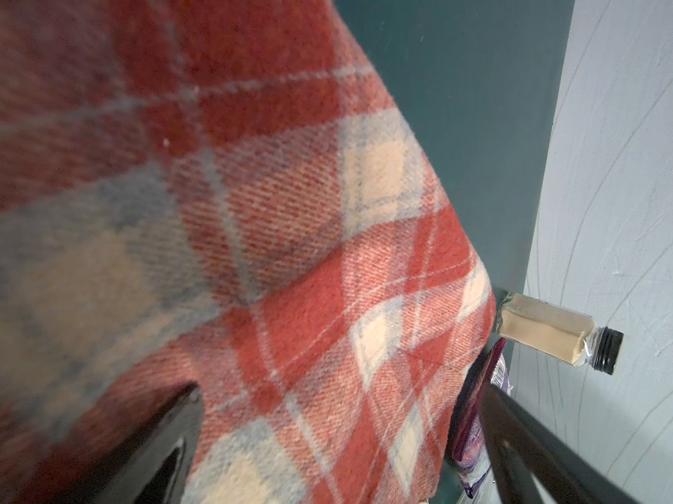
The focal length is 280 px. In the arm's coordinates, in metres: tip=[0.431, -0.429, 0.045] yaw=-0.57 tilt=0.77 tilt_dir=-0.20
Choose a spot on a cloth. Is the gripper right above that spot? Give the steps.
Cloth: pixel (168, 287)
Spot straight below the gripper: (290, 369)
Offset right in the image ≈ -0.038 m
Offset up in the image ≈ 0.040 m
Image right, in the arm's axes = (cos(yaw), sin(yaw)) = (cos(-0.57), sin(-0.57)) = (0.842, -0.540)
Image up, in the arm's axes = (-sin(yaw), cos(yaw)) = (0.540, 0.842)
Move = offset right · image right + offset up · image up = -0.038 · (0.842, -0.540) + 0.040 · (0.540, 0.842) = (-0.010, 0.054) m
Target = tip + move = (0.431, -0.429) + (-0.010, 0.054) = (0.421, -0.375) m
Distance to move = √((-0.010)² + 0.054²) = 0.055 m
Lined up (within 0.02 m)? 0.055 ≥ 0.02, so no
